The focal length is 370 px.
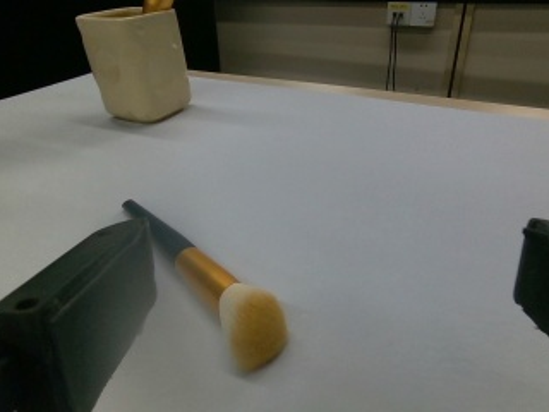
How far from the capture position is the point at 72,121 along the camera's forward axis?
1.479 ft

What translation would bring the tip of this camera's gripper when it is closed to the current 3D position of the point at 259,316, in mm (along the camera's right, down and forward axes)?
(-22, 39, 47)

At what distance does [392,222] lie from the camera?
24.2 centimetres

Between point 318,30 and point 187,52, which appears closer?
point 187,52

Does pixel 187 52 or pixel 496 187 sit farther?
pixel 187 52

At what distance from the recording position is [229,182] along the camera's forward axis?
303mm

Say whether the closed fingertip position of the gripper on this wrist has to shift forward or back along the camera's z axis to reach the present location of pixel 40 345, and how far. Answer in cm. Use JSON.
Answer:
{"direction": "back", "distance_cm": 5.4}

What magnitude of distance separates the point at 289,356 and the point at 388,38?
4.755ft

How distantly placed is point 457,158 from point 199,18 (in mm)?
1246

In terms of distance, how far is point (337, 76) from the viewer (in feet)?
5.057

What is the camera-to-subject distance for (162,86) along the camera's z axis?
41.3 centimetres

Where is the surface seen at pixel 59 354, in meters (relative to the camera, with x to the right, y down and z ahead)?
(-0.033, 0.023, 0.059)

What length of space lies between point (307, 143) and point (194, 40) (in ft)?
3.738

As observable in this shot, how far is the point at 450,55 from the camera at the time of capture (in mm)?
1303

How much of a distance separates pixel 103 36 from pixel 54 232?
219 mm

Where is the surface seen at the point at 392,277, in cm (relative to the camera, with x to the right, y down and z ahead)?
(6.5, 3.9, 20.1)

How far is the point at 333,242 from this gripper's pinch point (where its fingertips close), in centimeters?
12.1

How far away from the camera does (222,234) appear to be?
24.6 centimetres

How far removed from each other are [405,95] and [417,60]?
100.5 centimetres

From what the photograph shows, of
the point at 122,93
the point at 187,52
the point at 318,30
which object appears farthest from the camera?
the point at 318,30

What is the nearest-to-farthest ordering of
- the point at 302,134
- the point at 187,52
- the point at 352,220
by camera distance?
the point at 352,220 → the point at 302,134 → the point at 187,52

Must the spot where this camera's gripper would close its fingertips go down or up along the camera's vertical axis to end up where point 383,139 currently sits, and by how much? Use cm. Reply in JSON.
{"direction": "up", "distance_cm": 7.1}

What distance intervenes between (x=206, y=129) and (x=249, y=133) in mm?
48

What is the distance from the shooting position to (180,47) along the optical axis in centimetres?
41.7

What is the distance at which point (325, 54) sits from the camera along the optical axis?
1.516 meters

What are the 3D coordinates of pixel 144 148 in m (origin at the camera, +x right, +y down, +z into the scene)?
(-0.125, -0.056, 0.370)

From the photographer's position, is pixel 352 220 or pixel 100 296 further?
pixel 352 220
